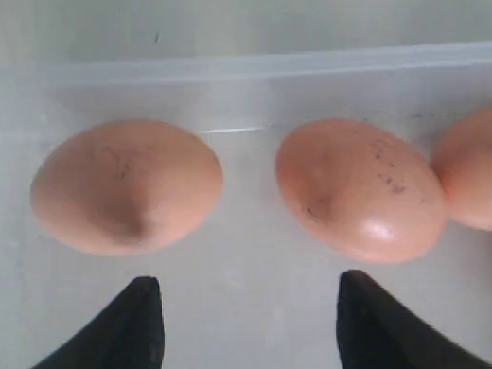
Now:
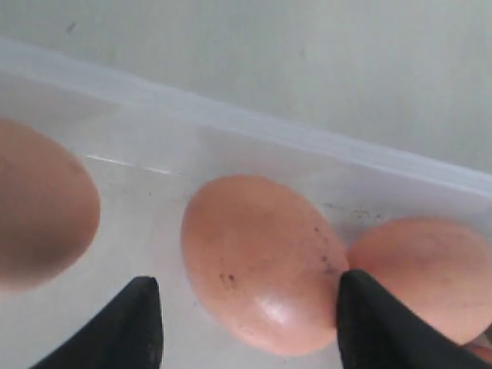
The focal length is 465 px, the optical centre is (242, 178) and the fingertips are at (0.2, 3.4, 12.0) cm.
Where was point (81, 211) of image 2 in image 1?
[208, 172]
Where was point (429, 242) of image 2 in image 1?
out of view
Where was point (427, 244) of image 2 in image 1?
out of view
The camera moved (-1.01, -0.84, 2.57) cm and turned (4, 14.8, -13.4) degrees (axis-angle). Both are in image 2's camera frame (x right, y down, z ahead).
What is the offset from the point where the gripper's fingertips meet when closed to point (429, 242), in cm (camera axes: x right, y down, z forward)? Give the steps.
Same point in image 1: out of view, so can't triangulate
Estimated depth: about 14.3 cm
Right of the camera = (x - centre x) * depth / focal length = (429 - 242) * 14.3 / 465 = 5.8 cm
Down from the camera = (y - centre y) * depth / focal length = (242 - 178) * 14.3 / 465 = 2.0 cm
From the fingertips = (right, down, depth) - fingertips = (5.8, 2.0, 14.3) - (0.2, 3.4, 12.0) = (5.6, -1.4, 2.3) cm
Between the fingers? no
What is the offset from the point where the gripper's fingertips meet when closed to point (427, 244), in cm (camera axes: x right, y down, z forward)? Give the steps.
Same point in image 1: out of view, so can't triangulate
Estimated depth: about 14.2 cm
Right of the camera = (x - centre x) * depth / focal length = (427 - 242) * 14.2 / 465 = 5.6 cm
Down from the camera = (y - centre y) * depth / focal length = (244 - 178) * 14.2 / 465 = 2.0 cm
From the fingertips = (right, down, depth) - fingertips = (5.6, 2.0, 14.2) - (0.2, 3.4, 12.0) = (5.4, -1.4, 2.2) cm
Between the fingers? no
